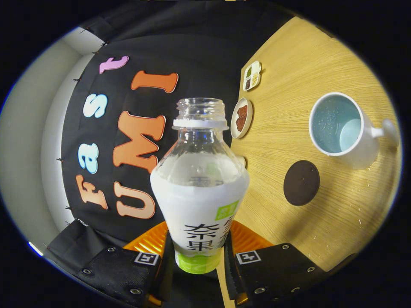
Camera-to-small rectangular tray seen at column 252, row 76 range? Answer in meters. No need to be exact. ~0.52 m
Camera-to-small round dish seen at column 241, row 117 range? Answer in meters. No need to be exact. ~0.58 m
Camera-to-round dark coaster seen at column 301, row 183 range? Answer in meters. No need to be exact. ~0.22 m
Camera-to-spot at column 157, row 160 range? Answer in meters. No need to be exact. ~0.72 m
